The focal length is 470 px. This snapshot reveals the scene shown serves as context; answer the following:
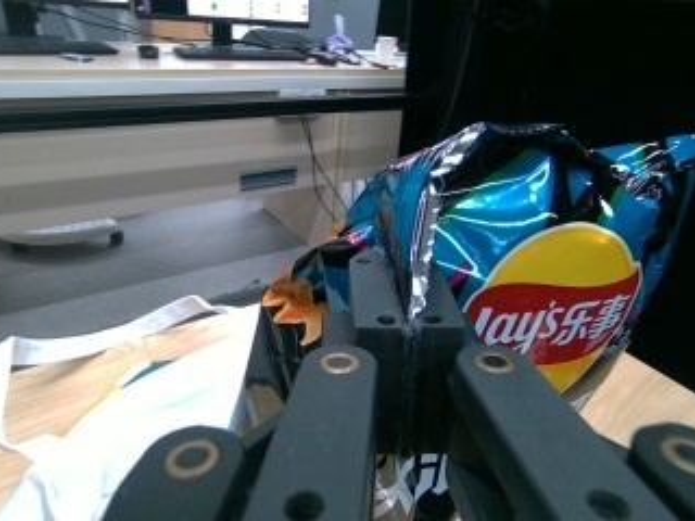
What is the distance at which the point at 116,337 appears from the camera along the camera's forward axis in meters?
0.50

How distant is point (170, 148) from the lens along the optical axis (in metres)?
1.36

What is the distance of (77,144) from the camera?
121.6 cm

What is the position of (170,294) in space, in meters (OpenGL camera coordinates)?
(-0.614, -0.117, -1.617)

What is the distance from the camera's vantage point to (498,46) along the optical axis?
4.517 feet

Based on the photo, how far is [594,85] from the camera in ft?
4.08

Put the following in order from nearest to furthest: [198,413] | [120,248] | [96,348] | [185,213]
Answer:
[198,413] → [96,348] → [120,248] → [185,213]

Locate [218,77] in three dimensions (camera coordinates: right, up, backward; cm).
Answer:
(-34.1, 48.4, -122.8)

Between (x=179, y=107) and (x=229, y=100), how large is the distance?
0.13 m

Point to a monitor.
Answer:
(226, 9)

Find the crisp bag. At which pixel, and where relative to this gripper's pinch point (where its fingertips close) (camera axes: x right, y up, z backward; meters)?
(533, 270), offset (0.041, 0.004, -0.013)

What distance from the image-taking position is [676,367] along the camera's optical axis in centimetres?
120.8

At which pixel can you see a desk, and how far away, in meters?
(142, 66), 1.162 meters

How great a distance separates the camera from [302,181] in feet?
5.53

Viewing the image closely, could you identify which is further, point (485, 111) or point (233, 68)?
point (485, 111)

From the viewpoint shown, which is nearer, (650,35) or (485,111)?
(650,35)

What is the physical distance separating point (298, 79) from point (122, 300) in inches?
36.37

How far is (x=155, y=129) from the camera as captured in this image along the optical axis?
131.0cm

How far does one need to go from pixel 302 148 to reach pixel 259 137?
6.89 inches

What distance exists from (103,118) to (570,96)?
3.892 feet
